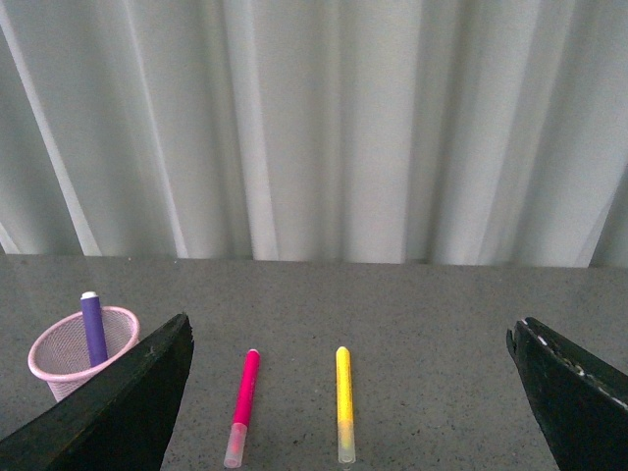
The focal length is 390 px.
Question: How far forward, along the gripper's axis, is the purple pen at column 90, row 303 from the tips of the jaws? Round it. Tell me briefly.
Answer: About 8 inches.

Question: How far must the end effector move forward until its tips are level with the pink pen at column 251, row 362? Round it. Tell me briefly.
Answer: 9 inches in the pointing direction.

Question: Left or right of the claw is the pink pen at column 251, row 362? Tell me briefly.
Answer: left

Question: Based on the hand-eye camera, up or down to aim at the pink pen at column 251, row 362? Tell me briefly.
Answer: Down, in the image.

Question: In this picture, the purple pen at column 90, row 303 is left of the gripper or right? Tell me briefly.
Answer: Hmm, left.

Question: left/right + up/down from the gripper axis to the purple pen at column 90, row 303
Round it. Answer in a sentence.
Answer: Move 9 inches to the left and 7 inches down.

